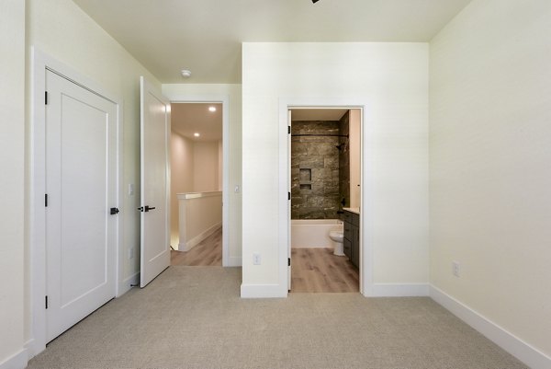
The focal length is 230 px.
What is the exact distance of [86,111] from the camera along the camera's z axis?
1.96 meters

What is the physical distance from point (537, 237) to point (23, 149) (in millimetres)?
3290

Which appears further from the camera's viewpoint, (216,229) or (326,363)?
(216,229)

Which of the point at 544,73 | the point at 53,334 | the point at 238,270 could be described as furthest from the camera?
the point at 238,270

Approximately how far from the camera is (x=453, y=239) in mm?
2051

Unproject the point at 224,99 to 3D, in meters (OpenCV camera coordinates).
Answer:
(-0.74, -1.22, 3.25)

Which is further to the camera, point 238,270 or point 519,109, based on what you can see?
point 238,270

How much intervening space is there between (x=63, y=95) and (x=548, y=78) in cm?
331

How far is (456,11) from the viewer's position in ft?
6.33

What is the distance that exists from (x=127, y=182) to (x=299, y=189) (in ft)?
11.8

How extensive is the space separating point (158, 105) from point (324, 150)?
3.59 meters

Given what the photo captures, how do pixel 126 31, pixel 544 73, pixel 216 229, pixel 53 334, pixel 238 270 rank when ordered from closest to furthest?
pixel 544 73 < pixel 53 334 < pixel 126 31 < pixel 238 270 < pixel 216 229

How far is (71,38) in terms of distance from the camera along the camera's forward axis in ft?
5.97

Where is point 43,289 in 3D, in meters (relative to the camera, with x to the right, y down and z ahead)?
(-1.63, 0.74, 1.58)

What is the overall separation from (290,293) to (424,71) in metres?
2.72

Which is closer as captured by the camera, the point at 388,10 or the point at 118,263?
the point at 388,10

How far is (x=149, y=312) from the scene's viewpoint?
2.04 metres

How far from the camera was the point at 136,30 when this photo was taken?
215 centimetres

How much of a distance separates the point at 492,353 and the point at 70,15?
158 inches

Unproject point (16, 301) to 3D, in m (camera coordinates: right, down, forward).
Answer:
(-1.59, 0.72, 1.39)

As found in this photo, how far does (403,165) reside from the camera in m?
2.33

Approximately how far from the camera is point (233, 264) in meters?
3.25

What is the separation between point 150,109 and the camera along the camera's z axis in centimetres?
265
